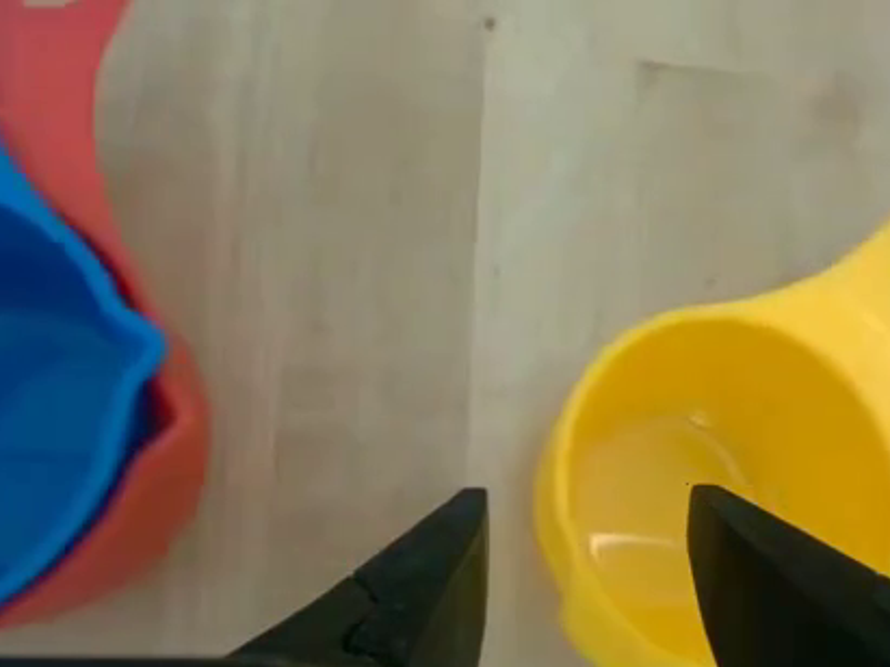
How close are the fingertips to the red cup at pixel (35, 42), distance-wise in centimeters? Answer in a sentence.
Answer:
Measured from the fingertips, the red cup at pixel (35, 42) is 13.9 cm away.
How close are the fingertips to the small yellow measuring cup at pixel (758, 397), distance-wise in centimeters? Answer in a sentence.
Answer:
Measured from the fingertips, the small yellow measuring cup at pixel (758, 397) is 7.9 cm away.
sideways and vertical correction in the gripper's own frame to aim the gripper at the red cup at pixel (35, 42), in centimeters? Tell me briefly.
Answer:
Shift 10.5 cm left and 7.3 cm up.
